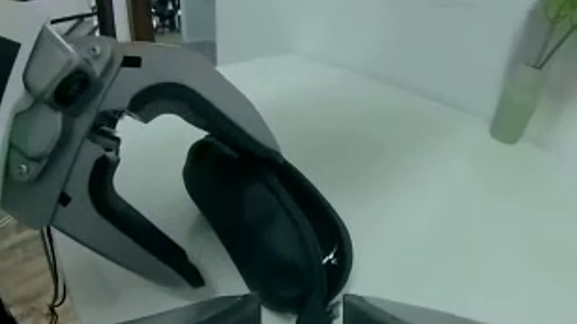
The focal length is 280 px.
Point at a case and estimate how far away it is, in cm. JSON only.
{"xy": [261, 221], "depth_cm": 15.8}
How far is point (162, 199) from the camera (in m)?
0.24
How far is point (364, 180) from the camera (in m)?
0.30
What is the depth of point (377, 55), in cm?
57.4
